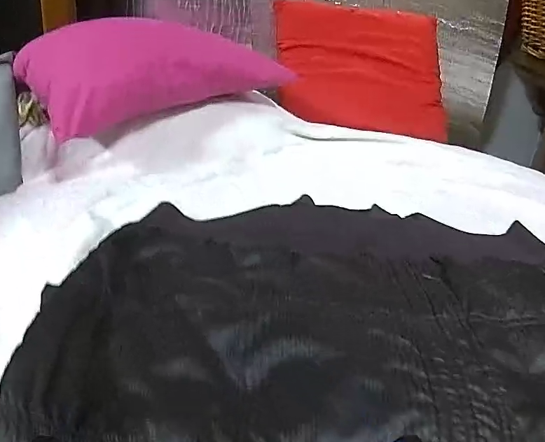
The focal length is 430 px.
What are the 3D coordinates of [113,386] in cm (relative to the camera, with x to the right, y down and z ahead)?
(-9.7, 9.9, 23.6)

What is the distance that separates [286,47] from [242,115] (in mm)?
387

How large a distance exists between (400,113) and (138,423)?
887 millimetres

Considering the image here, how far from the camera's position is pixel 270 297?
13.17 inches

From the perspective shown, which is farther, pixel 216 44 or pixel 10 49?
pixel 10 49

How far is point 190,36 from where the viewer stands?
2.134 ft

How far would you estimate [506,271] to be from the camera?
0.398 meters

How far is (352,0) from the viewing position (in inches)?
39.72

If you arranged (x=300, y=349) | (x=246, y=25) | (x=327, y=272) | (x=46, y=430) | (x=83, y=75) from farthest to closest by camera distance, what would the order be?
(x=246, y=25) → (x=83, y=75) → (x=327, y=272) → (x=300, y=349) → (x=46, y=430)

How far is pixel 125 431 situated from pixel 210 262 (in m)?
0.176

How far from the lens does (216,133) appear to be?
673mm

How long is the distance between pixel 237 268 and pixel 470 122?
41.62 inches

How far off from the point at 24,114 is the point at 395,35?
2.764ft

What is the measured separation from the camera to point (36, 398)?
20.0 cm

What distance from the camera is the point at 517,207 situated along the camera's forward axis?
657 millimetres

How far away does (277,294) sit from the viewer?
33.9cm

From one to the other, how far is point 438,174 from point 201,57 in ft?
1.431

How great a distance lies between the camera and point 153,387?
0.811ft

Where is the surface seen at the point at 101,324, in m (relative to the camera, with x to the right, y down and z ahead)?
(-0.121, 0.071, 0.285)

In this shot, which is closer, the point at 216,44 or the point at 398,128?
the point at 216,44

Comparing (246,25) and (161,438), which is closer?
(161,438)

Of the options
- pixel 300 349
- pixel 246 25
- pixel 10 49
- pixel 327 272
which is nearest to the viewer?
pixel 300 349

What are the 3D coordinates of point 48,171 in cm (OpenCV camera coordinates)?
(-34.6, -9.3, 61.9)
